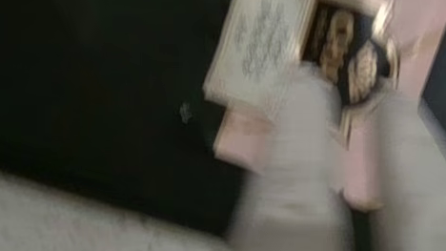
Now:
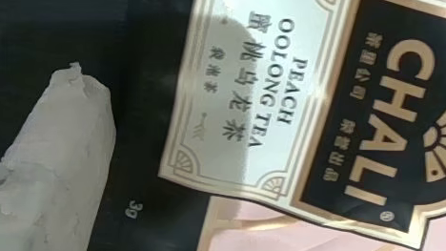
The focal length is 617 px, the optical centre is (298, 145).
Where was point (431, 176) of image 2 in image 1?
[355, 98]
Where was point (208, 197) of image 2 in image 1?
[230, 108]
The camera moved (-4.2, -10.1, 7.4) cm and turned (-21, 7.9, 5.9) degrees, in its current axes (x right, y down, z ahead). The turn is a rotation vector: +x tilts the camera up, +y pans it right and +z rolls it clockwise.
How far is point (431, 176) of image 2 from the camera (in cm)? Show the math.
Same point in image 1: (355, 98)
Lens distortion: small
With the camera's turn undone = (355, 98) rotated by (21, -7.9, -5.9) degrees = (252, -149)
Disparity in y = -149 − 176 = -325 px
Pixels from centre = -149 − 145 = -294 px
Depth = (focal length × move down − pixels from centre × move ahead) / disparity = (617 × (-10.1) − (-294) × 7.4) / (-325) = (-6231.7 − (-2175.6)) / (-325) = -4056.1 / (-325) = 12.5 cm
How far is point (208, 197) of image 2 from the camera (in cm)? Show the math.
Same point in image 1: (230, 108)
Lens distortion: small
With the camera's turn undone = (230, 108) rotated by (21, -7.9, -5.9) degrees = (114, -126)
Disparity in y = -126 − 197 = -323 px
Pixels from centre = -126 − 145 = -271 px
Depth = (focal length × move down − pixels from centre × move ahead) / disparity = (617 × (-10.1) − (-271) × 7.4) / (-323) = (-6231.7 − (-2005.4)) / (-323) = -4226.3 / (-323) = 13.1 cm
